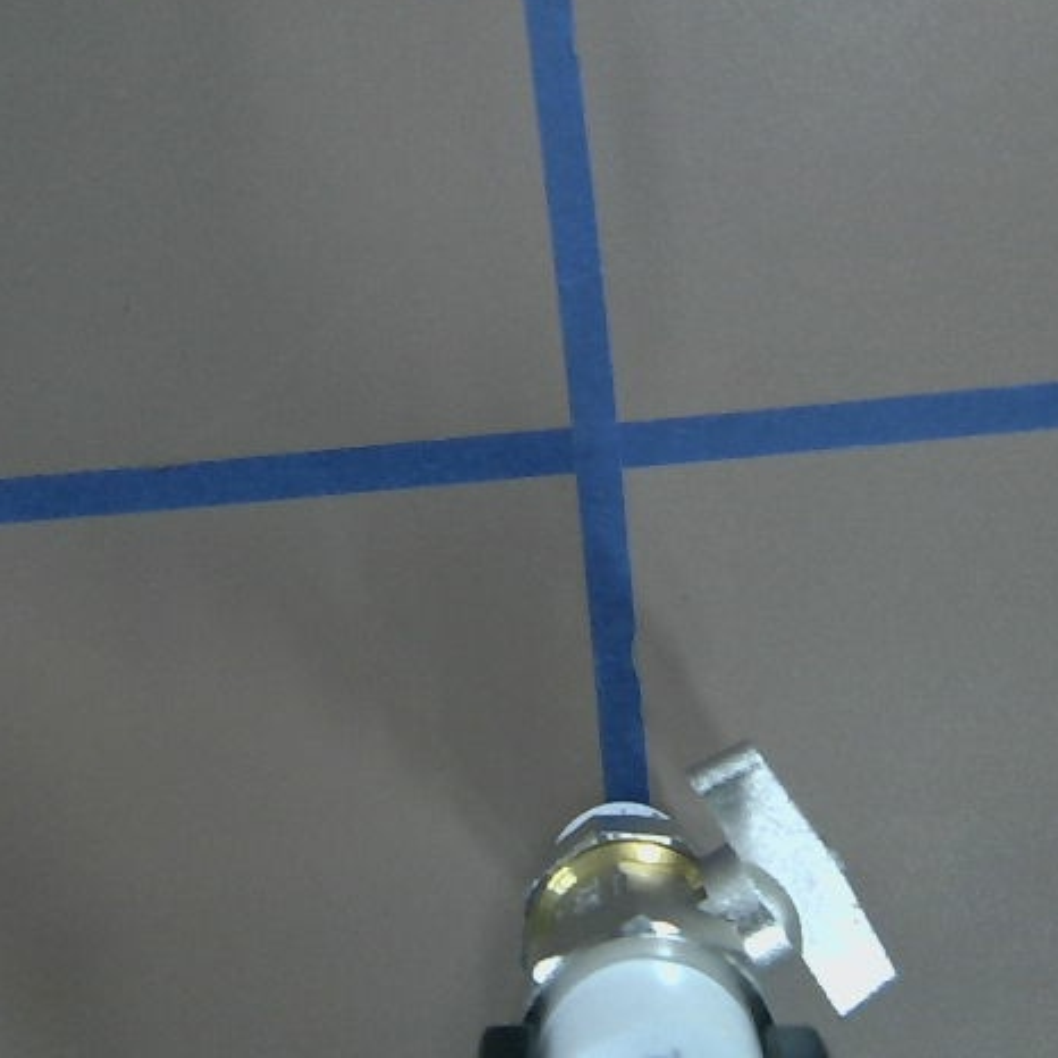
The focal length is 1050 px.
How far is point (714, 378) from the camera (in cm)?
22.7
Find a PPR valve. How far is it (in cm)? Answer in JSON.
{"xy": [650, 945], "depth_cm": 16.7}
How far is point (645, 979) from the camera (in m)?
0.161
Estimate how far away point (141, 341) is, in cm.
22.9
